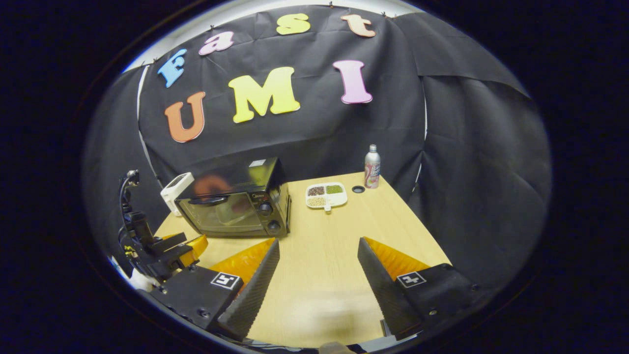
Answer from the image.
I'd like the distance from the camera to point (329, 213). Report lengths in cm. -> 52.4
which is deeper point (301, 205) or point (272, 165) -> point (301, 205)
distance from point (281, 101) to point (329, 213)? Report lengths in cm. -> 61.0
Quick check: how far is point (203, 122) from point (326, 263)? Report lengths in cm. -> 89.7
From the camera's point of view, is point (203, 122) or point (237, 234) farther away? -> point (203, 122)
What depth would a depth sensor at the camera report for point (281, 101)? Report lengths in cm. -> 64.8
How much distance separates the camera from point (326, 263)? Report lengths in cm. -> 34.4
